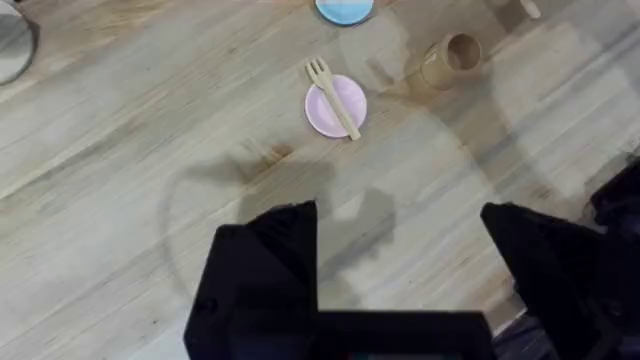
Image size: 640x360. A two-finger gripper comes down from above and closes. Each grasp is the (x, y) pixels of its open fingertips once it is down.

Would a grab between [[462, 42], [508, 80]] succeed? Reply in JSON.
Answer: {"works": false, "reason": "finger_hits_object"}

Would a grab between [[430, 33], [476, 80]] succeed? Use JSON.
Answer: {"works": true}

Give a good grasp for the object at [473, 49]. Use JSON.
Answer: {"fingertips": [[432, 36], [467, 87]]}

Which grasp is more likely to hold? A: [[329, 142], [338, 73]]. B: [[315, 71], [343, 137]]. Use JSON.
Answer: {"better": "A", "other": "too_narrow"}

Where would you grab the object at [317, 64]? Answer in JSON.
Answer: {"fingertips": [[300, 97], [369, 101]]}

